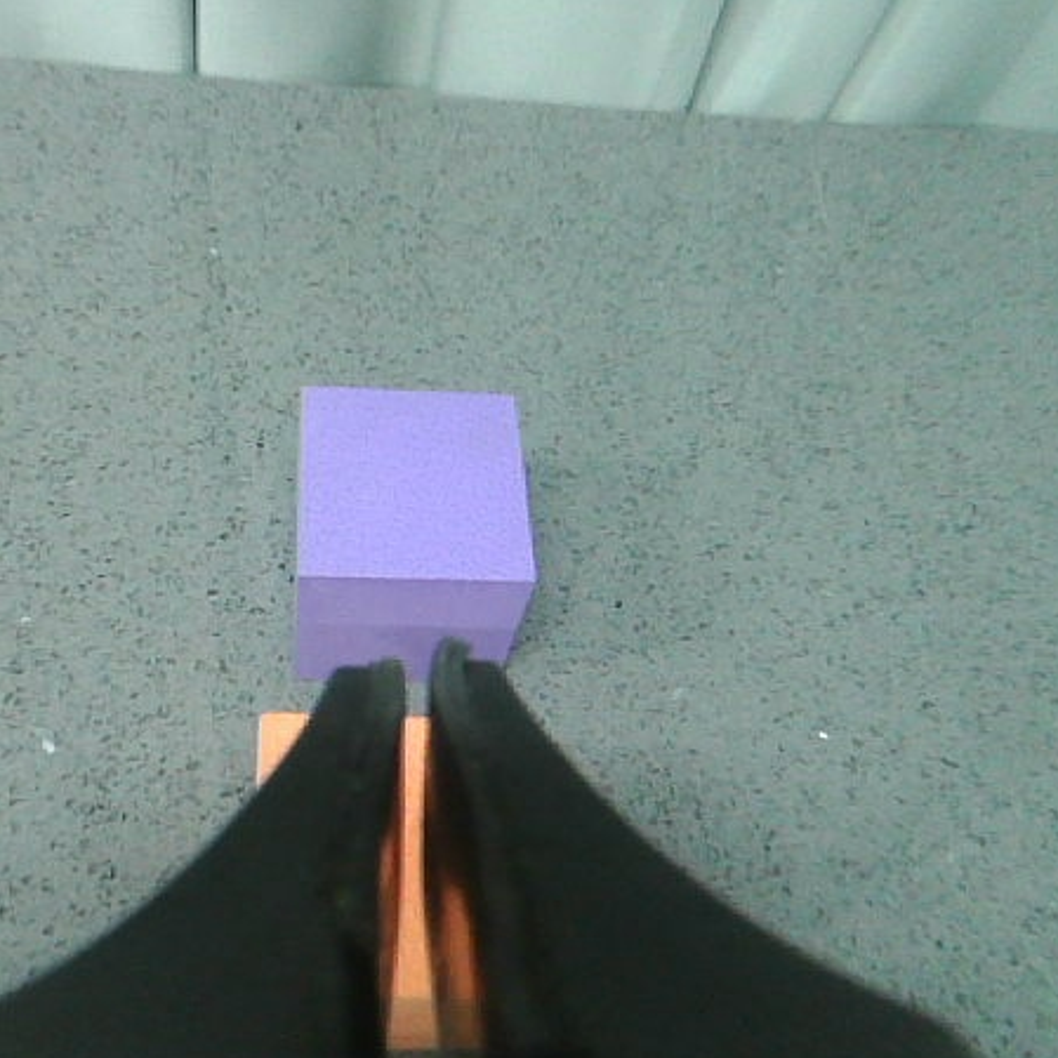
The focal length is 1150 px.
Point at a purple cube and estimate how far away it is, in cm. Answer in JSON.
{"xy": [415, 533], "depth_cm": 29.3}
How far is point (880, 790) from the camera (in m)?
0.331
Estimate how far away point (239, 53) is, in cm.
47.7
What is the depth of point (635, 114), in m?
0.496
